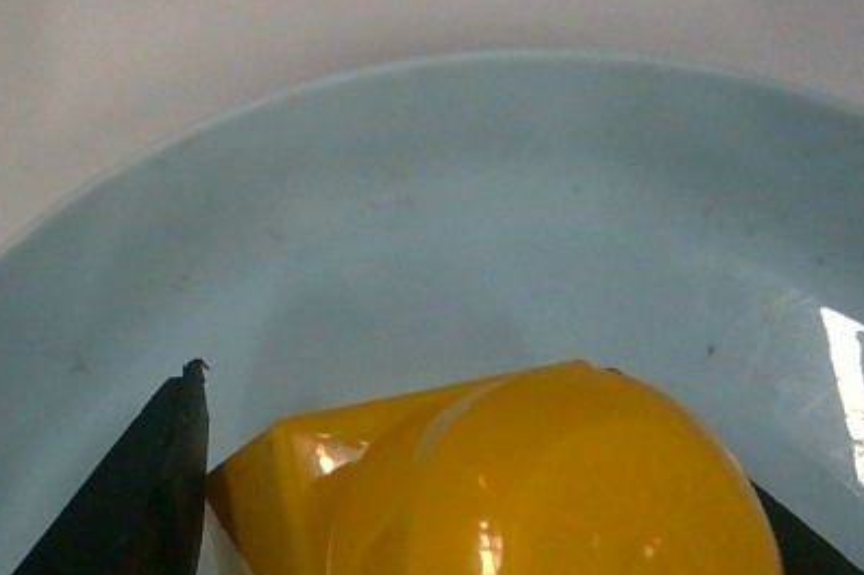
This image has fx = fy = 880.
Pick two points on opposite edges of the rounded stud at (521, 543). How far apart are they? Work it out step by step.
Physical span ~ 3.4 cm
Opposite edges: (329, 543), (773, 543)
Span in pixels = 773 - 329 = 444 px
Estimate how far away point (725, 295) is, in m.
0.119
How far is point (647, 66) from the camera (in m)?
0.116
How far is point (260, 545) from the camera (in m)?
0.086
